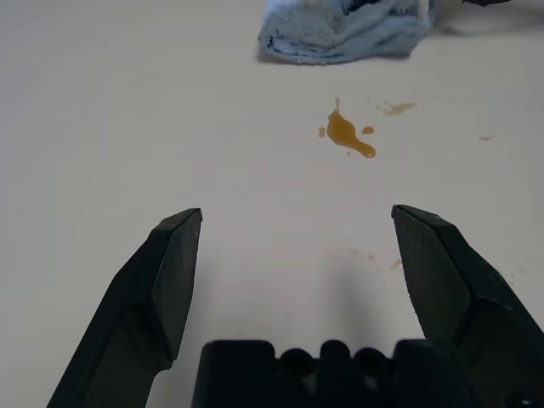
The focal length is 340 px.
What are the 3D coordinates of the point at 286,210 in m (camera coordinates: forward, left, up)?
(0.205, -0.008, -0.003)

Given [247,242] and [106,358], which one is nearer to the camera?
[106,358]

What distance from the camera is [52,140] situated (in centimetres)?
25.4

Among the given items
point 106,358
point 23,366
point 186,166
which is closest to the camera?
point 106,358

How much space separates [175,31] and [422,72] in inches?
10.11

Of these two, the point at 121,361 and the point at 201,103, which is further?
the point at 201,103

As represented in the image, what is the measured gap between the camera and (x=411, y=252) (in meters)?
0.106

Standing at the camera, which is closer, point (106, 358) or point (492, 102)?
point (106, 358)

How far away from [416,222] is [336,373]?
0.061 metres

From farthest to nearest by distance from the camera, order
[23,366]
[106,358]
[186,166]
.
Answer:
[186,166] > [23,366] > [106,358]

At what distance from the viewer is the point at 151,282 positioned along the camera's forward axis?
0.271 feet

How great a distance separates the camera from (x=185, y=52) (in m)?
0.331

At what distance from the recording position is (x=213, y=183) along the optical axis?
0.725 ft

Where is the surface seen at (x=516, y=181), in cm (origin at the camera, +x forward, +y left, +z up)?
(21.1, -15.3, 1.5)

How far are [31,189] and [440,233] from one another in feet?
0.807

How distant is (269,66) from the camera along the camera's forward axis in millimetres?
308

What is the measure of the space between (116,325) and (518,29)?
0.429m

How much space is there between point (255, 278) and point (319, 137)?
119 mm

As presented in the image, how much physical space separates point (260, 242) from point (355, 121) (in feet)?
0.412

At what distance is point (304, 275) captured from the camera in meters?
0.177

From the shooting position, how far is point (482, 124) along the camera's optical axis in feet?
0.805

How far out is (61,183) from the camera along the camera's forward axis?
226 mm

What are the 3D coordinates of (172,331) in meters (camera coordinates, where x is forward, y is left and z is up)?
(0.090, 0.027, -0.034)
